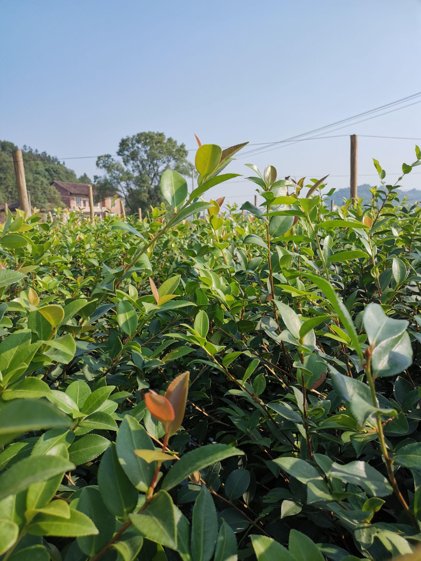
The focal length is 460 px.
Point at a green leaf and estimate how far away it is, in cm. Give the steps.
Position in the image: (337, 309)
Edges: (306, 271), (363, 360)
Span in the image = sqrt((363 - 306)**2 + (360 - 271)**2) = 106 px
Real span ~ 7.4 cm
Depth = focal length * real span / span in the image = 460 * 7.4 / 106 = 32.1 cm
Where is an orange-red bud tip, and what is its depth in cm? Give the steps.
Position in the image: (160, 408)
Edges: (148, 392), (170, 424)
Span in the image = sqrt((170 - 148)**2 + (424 - 392)**2) = 39 px
Real span ~ 2.6 cm
Depth = focal length * real span / span in the image = 460 * 2.6 / 39 = 30.7 cm
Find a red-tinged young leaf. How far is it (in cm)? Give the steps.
Position in the image: (178, 399)
Edges: (173, 434), (181, 374)
Span in the image = sqrt((181 - 173)**2 + (434 - 374)**2) = 61 px
Real span ~ 4.4 cm
Depth = focal length * real span / span in the image = 460 * 4.4 / 61 = 33.2 cm
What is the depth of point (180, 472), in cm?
32.4
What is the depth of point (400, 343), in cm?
35.0
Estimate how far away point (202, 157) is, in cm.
49.0
